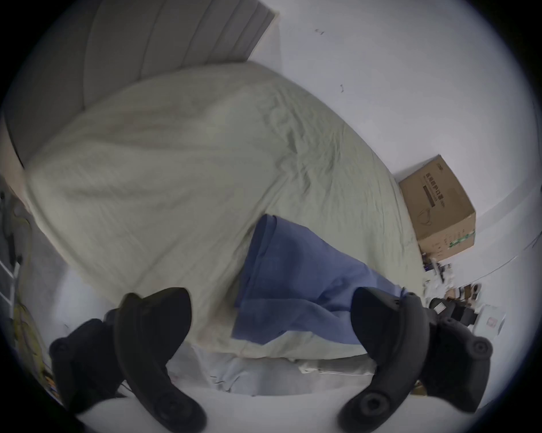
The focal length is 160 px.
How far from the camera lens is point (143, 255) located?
0.408 feet

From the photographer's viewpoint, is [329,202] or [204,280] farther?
[329,202]

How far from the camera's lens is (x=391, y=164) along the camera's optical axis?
3.399 feet

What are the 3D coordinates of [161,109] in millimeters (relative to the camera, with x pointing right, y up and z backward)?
(-198, 193, -208)

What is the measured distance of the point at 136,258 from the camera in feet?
0.390

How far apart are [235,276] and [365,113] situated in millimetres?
1192

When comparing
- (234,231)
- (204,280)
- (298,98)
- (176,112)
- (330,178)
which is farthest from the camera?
(298,98)

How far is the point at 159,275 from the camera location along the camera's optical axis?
126 millimetres

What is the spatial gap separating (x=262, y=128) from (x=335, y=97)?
855 mm

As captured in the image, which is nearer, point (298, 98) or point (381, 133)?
point (298, 98)

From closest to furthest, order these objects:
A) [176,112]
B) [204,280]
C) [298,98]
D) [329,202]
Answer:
[204,280] < [176,112] < [329,202] < [298,98]

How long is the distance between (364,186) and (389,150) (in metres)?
0.834

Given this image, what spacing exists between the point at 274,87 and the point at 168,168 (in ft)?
1.973

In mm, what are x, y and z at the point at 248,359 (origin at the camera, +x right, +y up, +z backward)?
(-24, -154, -131)

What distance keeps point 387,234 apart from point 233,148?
527 millimetres

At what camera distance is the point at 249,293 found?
0.152m

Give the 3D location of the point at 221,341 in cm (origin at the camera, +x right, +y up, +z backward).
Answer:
(-4.9, -12.3, -12.5)

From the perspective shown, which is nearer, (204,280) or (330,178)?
(204,280)

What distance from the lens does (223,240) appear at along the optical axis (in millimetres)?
177

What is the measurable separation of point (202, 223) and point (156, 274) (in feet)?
0.247

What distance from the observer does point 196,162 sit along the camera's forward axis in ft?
0.670

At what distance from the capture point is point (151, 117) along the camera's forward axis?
19.2 centimetres

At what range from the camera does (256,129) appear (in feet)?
1.021
